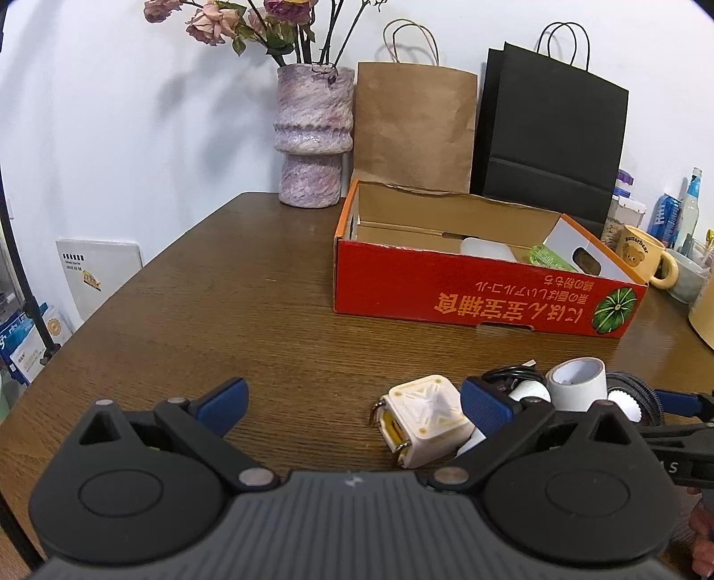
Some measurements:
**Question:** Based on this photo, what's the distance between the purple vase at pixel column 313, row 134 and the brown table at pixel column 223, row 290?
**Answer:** 0.289 m

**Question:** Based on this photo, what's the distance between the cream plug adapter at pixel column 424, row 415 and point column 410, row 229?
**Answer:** 0.351 m

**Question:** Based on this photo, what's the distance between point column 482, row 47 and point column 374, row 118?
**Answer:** 0.254 m

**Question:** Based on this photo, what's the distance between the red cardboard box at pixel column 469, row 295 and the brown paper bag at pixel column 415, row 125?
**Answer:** 0.355 m

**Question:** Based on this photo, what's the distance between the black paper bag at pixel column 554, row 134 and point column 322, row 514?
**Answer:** 0.575 m

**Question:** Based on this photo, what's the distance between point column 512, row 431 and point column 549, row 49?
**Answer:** 0.690 m

